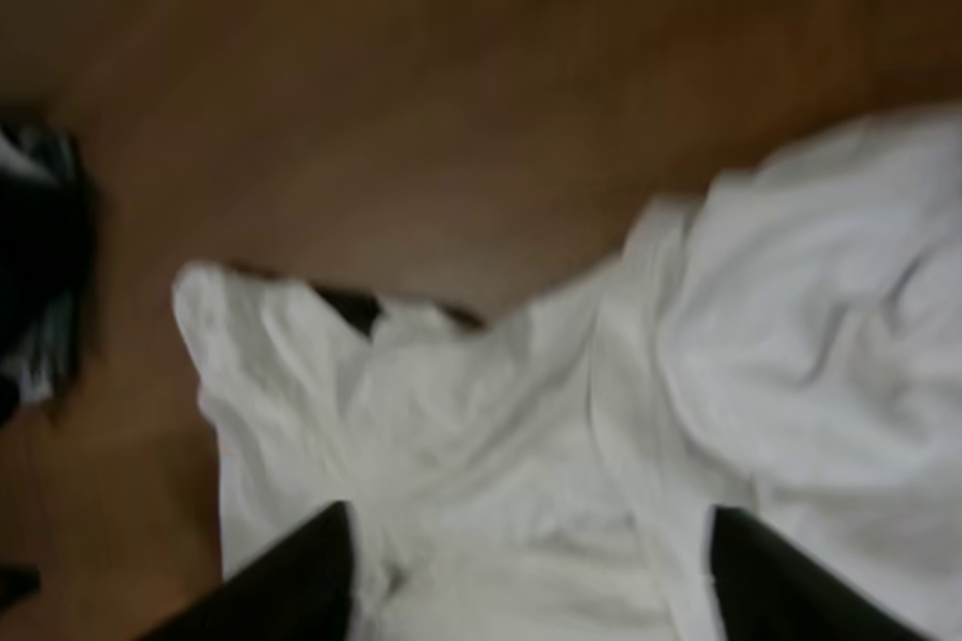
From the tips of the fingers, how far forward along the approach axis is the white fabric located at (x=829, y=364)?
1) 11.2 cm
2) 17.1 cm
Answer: 1)
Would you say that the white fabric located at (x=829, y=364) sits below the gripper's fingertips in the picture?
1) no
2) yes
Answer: 1)
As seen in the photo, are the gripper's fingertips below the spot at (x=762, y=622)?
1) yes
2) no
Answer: 2)
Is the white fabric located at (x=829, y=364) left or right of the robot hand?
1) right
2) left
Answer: 1)
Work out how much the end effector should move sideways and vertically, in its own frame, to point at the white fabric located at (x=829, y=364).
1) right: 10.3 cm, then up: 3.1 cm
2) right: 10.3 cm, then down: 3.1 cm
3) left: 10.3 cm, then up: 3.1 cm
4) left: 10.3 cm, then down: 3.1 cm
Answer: 2)
